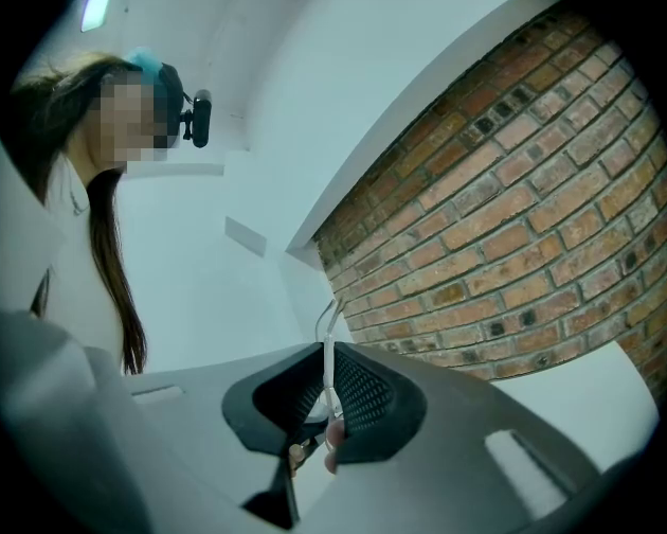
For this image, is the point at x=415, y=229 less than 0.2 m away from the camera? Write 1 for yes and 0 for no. 0
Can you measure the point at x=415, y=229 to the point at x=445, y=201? 0.104 m
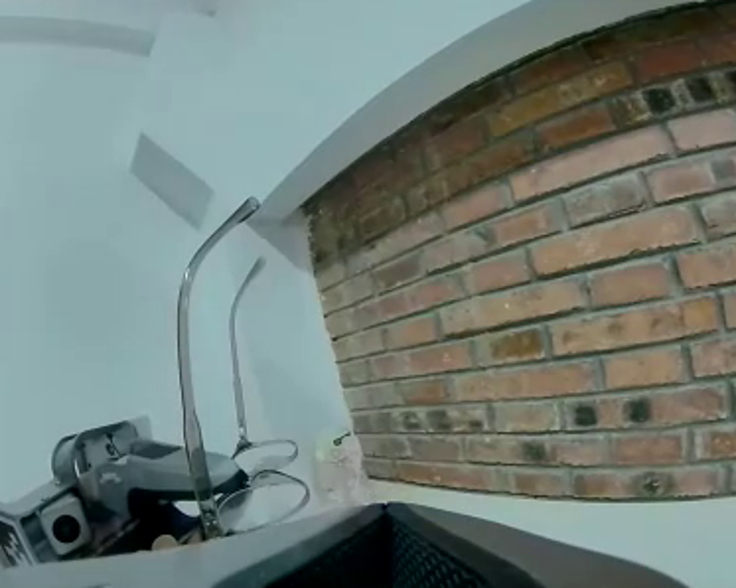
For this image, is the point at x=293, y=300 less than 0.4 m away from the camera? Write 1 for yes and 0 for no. 0
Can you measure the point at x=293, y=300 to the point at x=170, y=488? 0.594 m
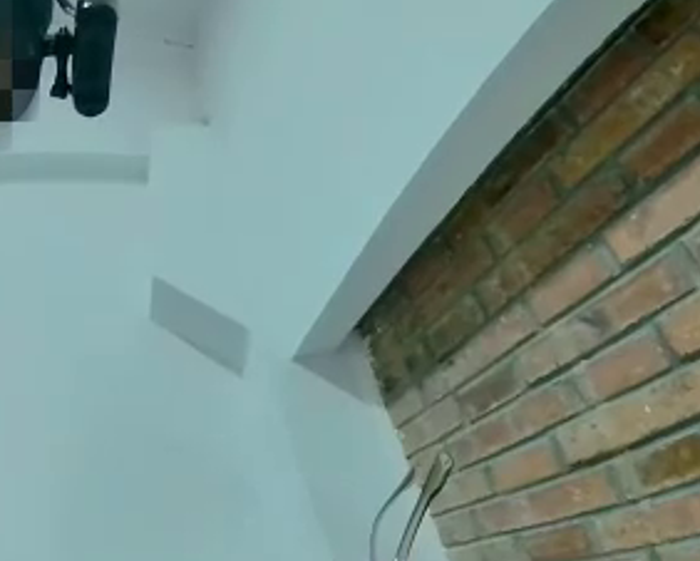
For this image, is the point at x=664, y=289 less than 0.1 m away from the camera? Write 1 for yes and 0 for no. 0
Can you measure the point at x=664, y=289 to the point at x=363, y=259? 0.372 m
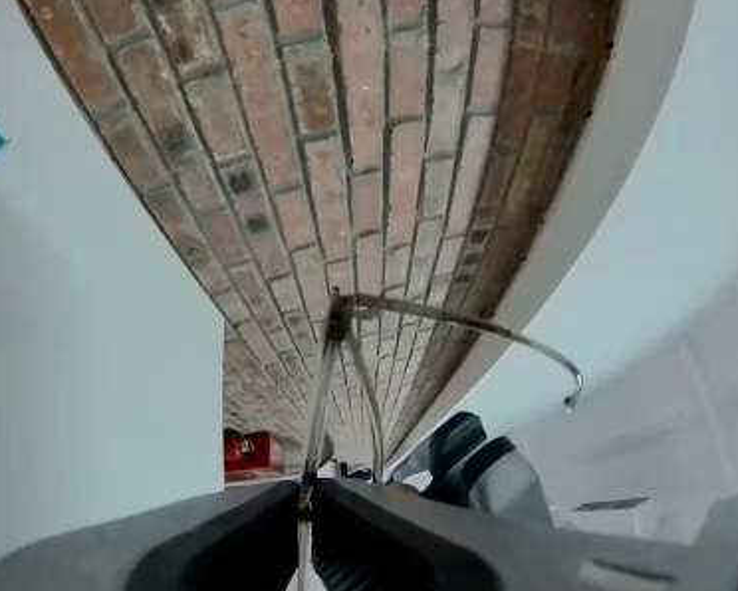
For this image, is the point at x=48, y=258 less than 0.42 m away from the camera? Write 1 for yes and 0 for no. 1
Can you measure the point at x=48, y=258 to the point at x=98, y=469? 0.211 m
